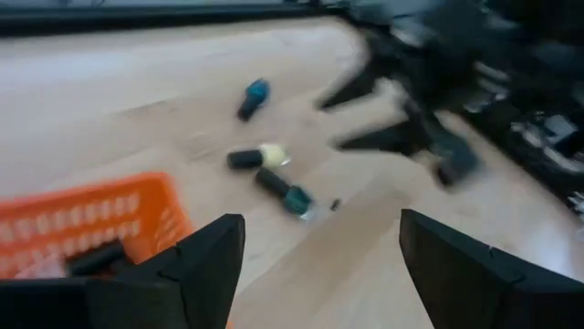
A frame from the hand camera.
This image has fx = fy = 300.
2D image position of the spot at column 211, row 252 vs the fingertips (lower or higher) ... Lower.
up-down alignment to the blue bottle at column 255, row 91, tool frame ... Up 2.3 cm.
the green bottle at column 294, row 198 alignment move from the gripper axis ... Left 1.1 cm / down 5.8 cm.
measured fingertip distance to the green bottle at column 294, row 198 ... 14.8 cm.
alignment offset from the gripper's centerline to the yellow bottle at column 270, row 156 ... Left 3.3 cm / down 2.9 cm.
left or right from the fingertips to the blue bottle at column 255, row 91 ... Left.
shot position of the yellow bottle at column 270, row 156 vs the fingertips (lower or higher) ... Higher.
